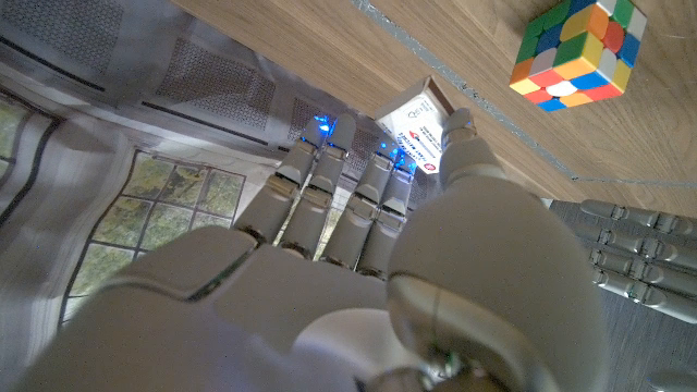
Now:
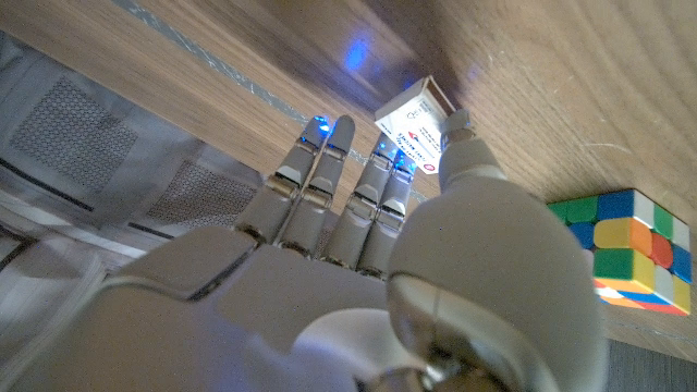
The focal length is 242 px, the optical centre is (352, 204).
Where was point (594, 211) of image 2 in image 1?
[567, 11]
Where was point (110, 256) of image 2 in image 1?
[134, 133]
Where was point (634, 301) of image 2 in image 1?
[582, 91]
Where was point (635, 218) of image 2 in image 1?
[597, 4]
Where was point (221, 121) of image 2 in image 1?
out of view
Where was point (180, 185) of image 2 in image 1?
[179, 65]
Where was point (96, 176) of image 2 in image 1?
[96, 56]
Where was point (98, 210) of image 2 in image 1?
[109, 90]
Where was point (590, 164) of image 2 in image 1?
out of view
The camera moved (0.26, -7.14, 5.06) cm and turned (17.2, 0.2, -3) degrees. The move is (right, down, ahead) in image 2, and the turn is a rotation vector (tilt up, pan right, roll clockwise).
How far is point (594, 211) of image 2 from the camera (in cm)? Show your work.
Match in image 1: (567, 11)
Lens distortion: small, but non-square pixels can throw off triangulation
Depth ≈ 16.5 cm
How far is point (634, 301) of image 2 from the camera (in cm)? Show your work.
Match in image 1: (582, 91)
Lens distortion: small, but non-square pixels can throw off triangulation
Depth ≈ 15.8 cm
